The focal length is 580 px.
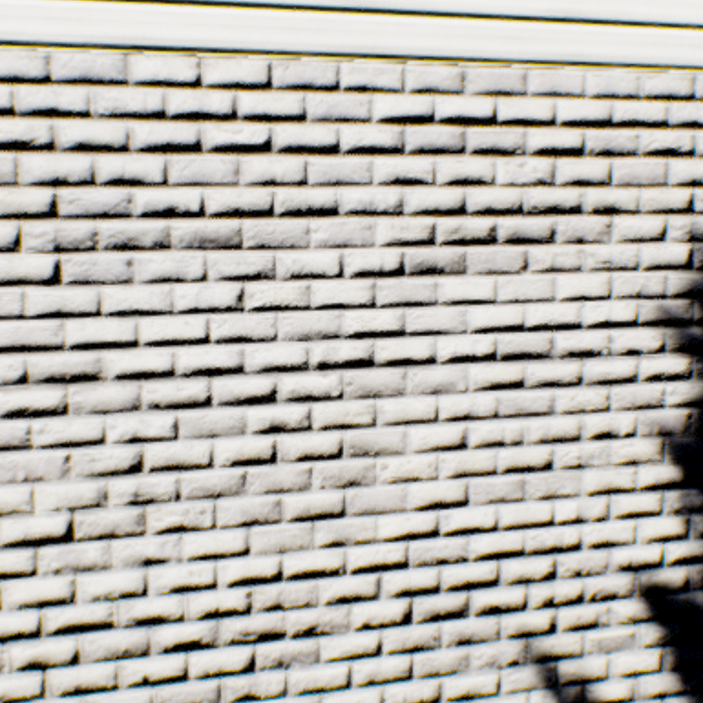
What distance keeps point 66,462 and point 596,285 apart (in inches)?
86.6

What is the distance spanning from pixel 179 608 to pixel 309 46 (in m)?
2.17

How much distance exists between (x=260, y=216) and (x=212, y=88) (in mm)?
491

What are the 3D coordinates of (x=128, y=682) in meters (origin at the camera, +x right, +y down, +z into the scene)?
(-0.85, 1.24, 2.19)

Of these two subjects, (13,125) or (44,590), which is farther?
(44,590)

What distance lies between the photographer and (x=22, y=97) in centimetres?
187

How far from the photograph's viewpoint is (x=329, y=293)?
2.23 metres

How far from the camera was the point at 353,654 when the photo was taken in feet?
7.93

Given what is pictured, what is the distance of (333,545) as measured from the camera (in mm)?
2346

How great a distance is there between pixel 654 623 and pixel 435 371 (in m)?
1.52

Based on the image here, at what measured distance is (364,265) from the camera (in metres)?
2.26

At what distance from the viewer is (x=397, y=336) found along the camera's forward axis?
7.63 feet

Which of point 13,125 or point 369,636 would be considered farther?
point 369,636

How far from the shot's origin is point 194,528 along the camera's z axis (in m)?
2.19

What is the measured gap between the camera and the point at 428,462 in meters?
2.41

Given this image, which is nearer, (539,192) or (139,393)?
(139,393)

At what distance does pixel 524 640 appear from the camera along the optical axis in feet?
8.57

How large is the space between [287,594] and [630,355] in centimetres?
172

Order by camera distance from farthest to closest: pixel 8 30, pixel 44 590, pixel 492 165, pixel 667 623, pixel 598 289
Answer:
pixel 667 623
pixel 598 289
pixel 492 165
pixel 44 590
pixel 8 30

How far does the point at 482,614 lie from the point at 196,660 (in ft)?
3.85

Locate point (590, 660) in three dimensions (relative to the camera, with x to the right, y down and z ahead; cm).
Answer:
(100, 131, 270)

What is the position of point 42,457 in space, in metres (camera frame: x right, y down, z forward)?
(-1.12, 0.38, 2.02)

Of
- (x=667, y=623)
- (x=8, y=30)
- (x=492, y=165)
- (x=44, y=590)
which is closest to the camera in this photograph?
(x=8, y=30)
